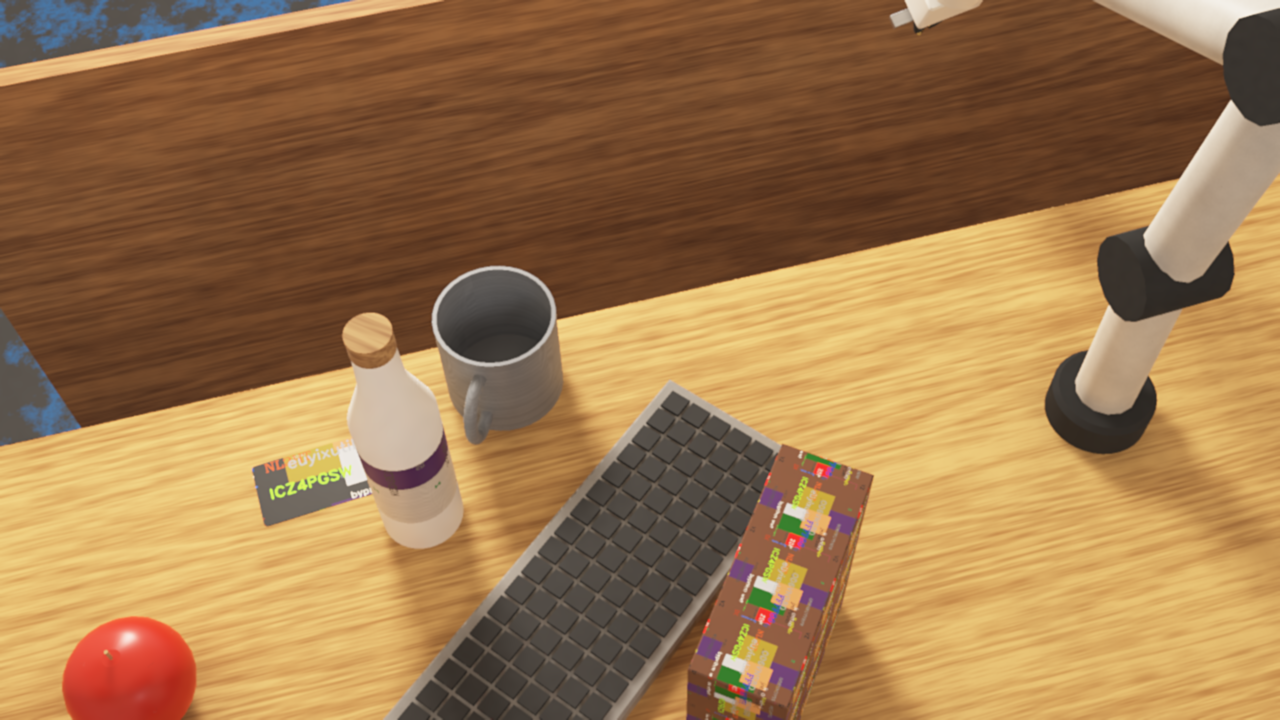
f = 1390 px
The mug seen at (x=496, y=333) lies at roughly 1.11 metres from the camera.
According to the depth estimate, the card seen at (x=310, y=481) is 1.05 metres from the camera.
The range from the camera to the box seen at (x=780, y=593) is 0.79 metres.
